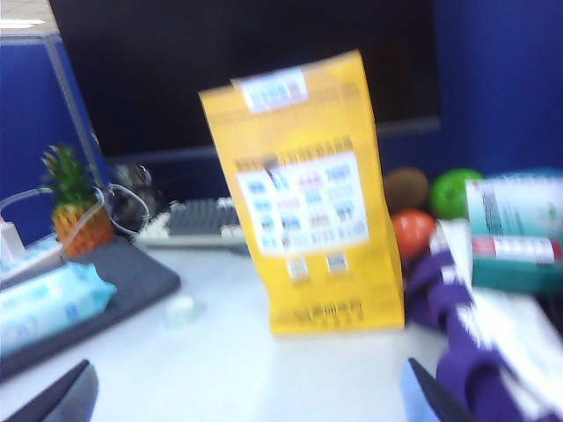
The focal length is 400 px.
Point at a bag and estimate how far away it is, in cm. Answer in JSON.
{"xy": [294, 129], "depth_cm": 35.5}
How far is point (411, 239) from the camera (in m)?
0.51
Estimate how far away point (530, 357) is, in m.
0.31
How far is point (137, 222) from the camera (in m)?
0.84
